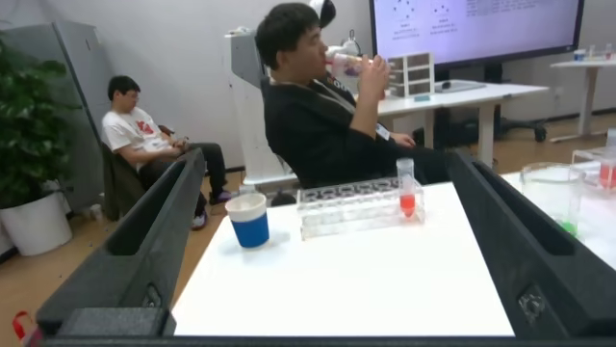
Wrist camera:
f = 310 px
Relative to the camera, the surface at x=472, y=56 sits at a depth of 2.97 meters.
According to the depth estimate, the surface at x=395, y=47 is 2.91 meters from the camera.
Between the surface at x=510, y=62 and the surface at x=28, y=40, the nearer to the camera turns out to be the surface at x=28, y=40.
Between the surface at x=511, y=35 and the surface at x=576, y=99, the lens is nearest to the surface at x=511, y=35.
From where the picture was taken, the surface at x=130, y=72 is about 3.26 meters away.
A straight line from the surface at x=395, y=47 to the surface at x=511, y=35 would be 1.12 meters long.
